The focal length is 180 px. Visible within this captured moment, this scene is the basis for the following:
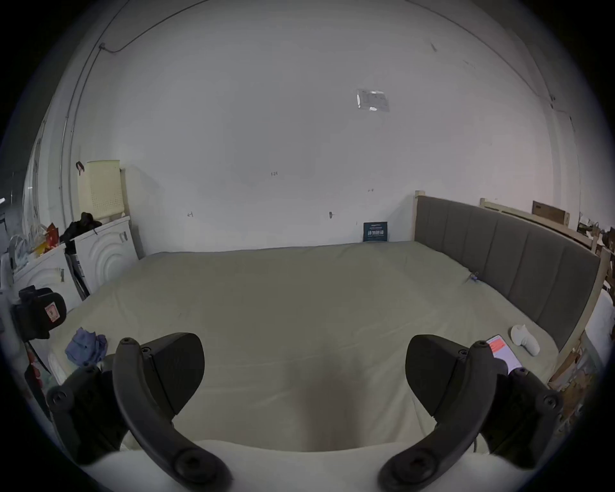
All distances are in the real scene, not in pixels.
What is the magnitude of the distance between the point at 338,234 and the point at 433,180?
0.829 metres

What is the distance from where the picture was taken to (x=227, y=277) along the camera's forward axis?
0.759 m

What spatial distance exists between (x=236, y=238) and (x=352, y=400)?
1110 mm

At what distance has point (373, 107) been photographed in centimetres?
90.4

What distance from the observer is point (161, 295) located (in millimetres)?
592

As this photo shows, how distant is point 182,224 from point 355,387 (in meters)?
1.361

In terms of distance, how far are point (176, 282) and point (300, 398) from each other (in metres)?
0.765

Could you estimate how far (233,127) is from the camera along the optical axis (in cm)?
91.9

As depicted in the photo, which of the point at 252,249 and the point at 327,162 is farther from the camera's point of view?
the point at 252,249

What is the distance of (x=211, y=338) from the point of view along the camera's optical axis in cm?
41.5

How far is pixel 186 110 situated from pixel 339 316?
1.508 metres

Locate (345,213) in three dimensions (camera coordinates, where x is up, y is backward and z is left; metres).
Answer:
(0.212, -1.132, -0.239)

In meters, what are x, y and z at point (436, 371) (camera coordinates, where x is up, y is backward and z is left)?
(-0.054, -0.053, -0.056)

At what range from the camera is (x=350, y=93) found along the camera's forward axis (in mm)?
872

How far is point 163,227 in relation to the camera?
110.1 centimetres

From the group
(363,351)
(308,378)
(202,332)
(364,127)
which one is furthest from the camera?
(364,127)

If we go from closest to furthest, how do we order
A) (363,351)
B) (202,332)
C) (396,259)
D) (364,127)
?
(363,351) → (202,332) → (396,259) → (364,127)

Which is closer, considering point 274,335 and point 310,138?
point 274,335

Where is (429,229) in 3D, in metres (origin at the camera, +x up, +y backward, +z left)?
(0.101, -0.915, -0.713)

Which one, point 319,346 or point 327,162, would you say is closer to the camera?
point 319,346

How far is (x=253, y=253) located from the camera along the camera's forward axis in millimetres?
1046

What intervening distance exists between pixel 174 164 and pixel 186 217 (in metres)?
0.397

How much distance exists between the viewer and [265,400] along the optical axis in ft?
0.868
